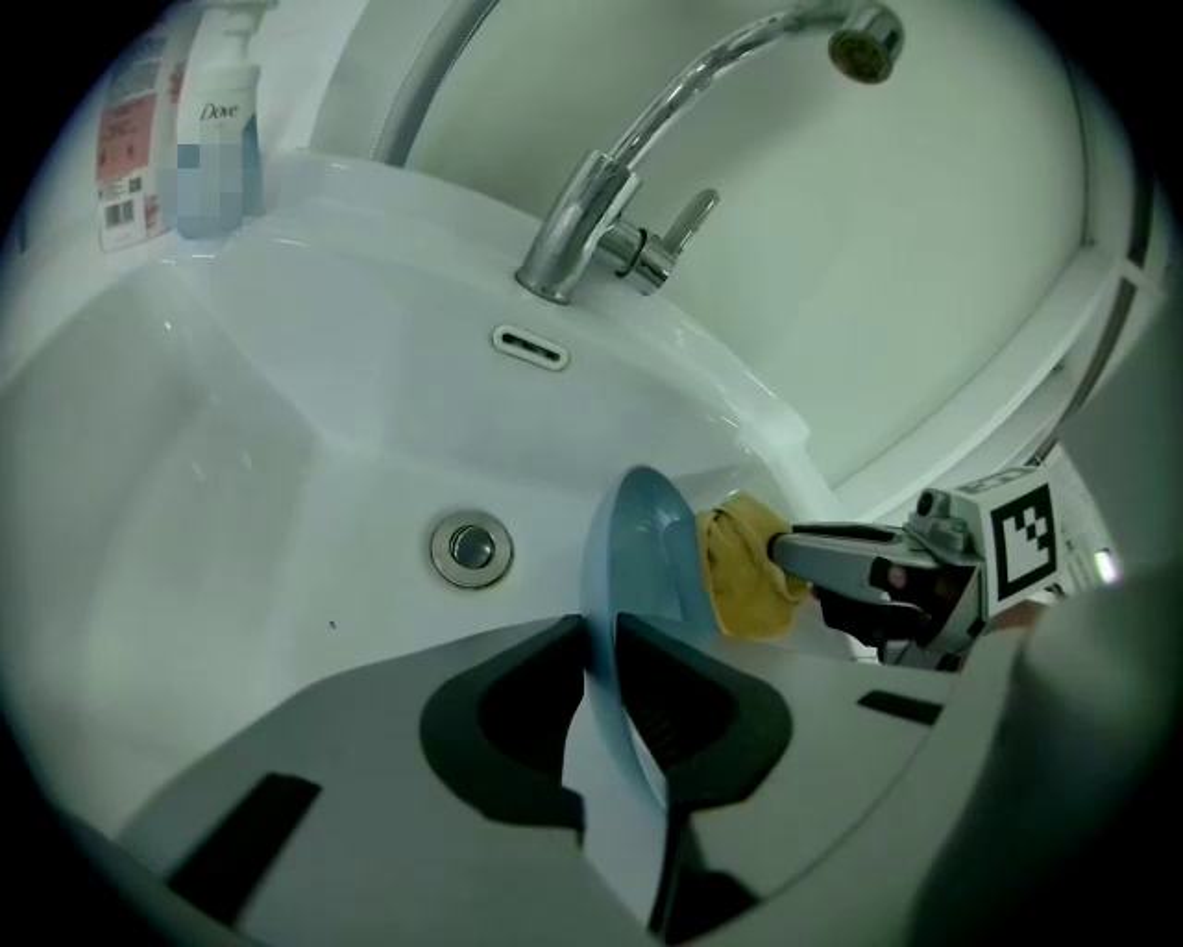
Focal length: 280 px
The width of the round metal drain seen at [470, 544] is 2.4 in.
